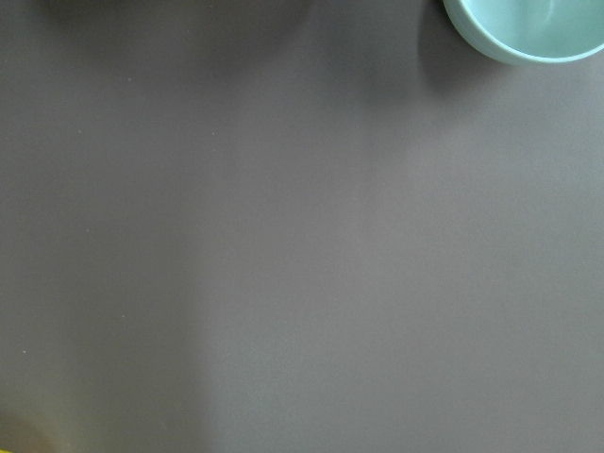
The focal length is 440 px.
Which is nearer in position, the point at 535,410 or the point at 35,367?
the point at 35,367

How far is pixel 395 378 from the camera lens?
0.333 meters

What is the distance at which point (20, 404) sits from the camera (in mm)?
307

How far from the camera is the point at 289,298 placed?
0.322 metres

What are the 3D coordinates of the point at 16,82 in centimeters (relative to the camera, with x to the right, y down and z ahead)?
(-19.5, -9.7, 29.6)

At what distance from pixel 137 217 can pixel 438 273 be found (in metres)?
0.225

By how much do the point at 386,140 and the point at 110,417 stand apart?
0.284 metres

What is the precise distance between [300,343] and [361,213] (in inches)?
4.19

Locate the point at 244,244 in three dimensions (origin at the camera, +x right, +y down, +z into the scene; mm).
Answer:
(-42, 14, 317)

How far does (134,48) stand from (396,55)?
0.611ft

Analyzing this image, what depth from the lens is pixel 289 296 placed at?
0.322 metres

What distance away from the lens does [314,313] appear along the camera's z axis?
324 millimetres

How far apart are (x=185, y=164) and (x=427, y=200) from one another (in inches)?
7.08

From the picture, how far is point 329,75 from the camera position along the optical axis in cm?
31.6

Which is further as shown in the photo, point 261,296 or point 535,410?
point 535,410

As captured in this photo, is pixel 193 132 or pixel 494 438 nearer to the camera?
pixel 193 132

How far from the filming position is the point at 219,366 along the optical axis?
32.0cm

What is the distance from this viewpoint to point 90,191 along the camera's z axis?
0.304 metres

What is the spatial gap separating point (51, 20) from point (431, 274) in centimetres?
32.4

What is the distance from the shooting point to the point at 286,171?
31.7 centimetres

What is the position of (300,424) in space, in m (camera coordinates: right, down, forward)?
(-0.002, 0.150, 0.328)
